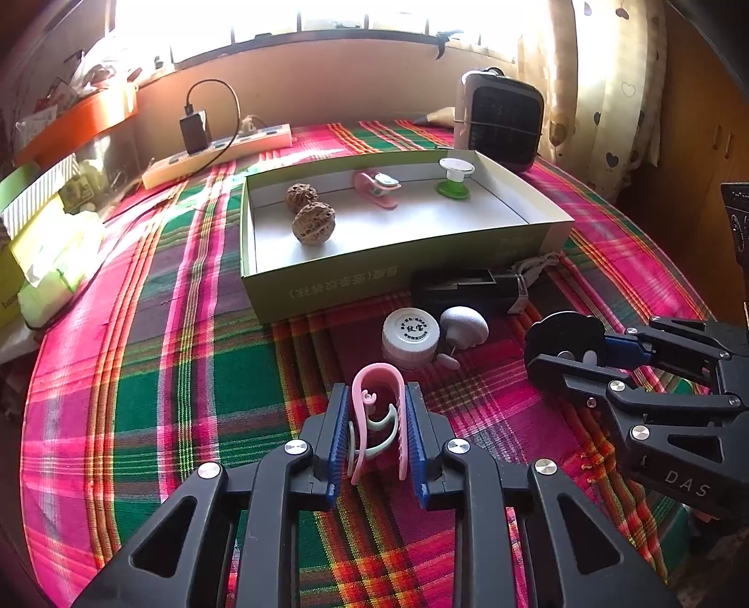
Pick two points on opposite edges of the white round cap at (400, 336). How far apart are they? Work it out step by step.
Real size ≈ 2.6 cm
Edge pixels: (381, 333), (438, 344)
Apparent size = √((438 - 381)² + (344 - 333)²) = 58 px
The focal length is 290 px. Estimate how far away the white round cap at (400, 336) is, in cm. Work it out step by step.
Distance = focal length · real size / apparent size = 290 · 2.6 / 58 = 13.0 cm
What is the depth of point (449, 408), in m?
0.126
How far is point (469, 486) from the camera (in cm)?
6.1
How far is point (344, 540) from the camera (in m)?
0.088
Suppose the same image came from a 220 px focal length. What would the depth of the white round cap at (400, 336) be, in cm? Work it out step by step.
Distance = focal length · real size / apparent size = 220 · 2.6 / 58 = 9.9 cm
